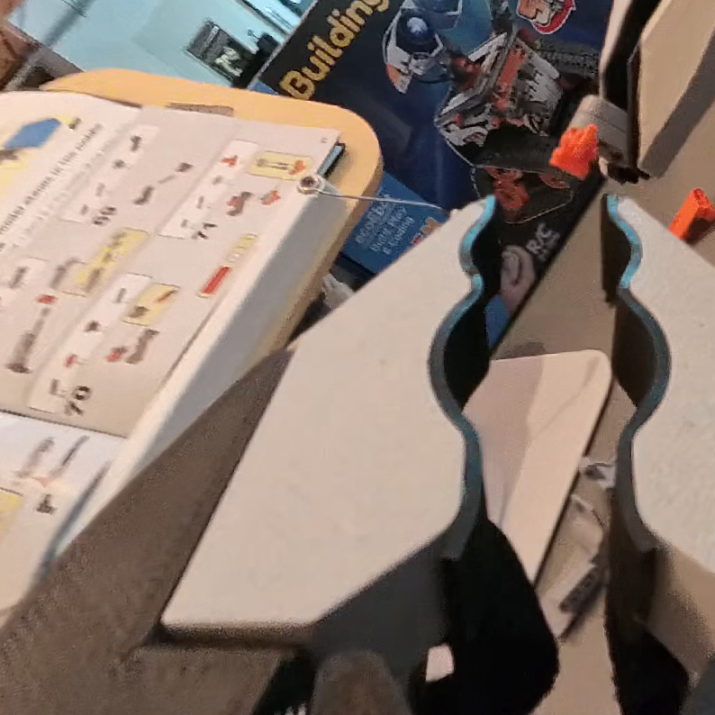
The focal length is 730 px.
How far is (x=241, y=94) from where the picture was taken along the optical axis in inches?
17.55

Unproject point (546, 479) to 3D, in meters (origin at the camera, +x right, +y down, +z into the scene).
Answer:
(0.100, 0.062, 0.367)

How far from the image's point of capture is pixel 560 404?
1.291 ft

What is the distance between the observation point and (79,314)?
365 mm

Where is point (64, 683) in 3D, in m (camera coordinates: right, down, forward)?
(-0.022, 0.026, 0.070)

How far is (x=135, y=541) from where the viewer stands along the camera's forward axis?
8.0 cm

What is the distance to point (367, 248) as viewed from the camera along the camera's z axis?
0.483 meters

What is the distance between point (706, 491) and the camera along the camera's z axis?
0.070 meters

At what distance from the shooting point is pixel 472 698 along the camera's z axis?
281 millimetres

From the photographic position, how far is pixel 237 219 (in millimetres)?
376

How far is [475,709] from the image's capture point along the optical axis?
0.306m
